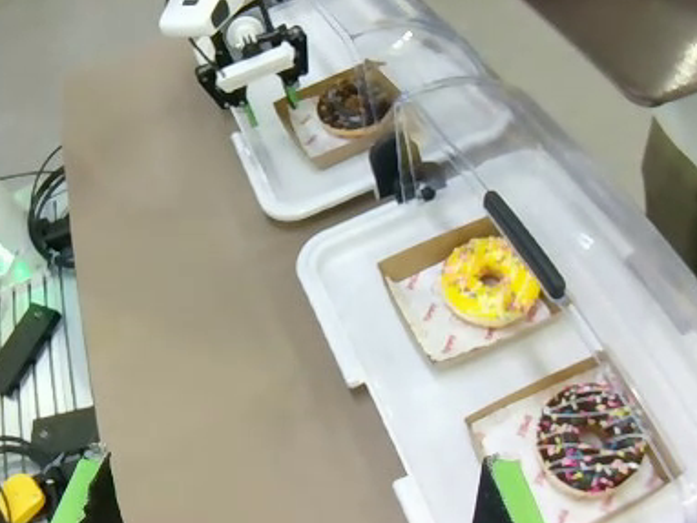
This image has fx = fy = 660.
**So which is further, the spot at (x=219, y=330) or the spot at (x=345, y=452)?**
the spot at (x=219, y=330)

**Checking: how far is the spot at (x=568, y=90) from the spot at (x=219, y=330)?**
about 1.794 m

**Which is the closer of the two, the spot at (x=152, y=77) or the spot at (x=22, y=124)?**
the spot at (x=152, y=77)

